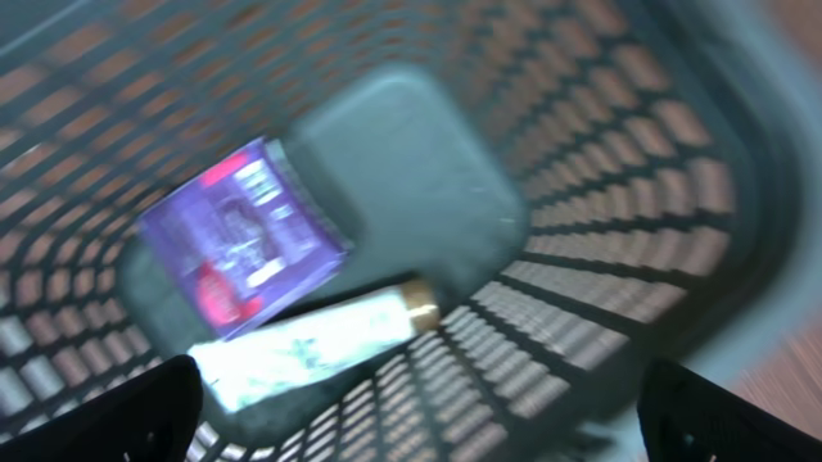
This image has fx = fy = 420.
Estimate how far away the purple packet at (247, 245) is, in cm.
34.8
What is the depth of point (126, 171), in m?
0.284
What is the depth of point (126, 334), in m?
0.360
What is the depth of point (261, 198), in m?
0.347
